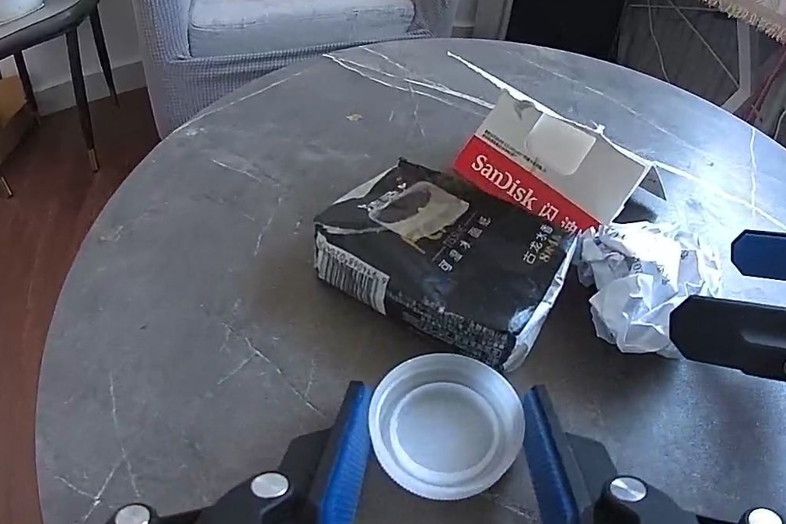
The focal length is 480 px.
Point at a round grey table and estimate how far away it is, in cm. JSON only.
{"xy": [186, 305], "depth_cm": 14.4}
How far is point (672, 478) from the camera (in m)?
0.125
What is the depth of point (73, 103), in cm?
117.8
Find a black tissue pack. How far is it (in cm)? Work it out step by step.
Pixel: (443, 258)
Opposite edges: (331, 205), (550, 309)
Size in the image = sqrt((550 - 331)^2 + (309 - 205)^2) = 242 px
Actual size: about 7.6 cm
Distance = focal length * actual size / size in the image = 480 * 7.6 / 242 = 15.1 cm
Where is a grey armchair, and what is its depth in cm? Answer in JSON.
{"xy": [302, 19], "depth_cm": 82.8}
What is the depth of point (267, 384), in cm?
13.1
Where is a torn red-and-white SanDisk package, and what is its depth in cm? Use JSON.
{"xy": [552, 165], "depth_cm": 18.7}
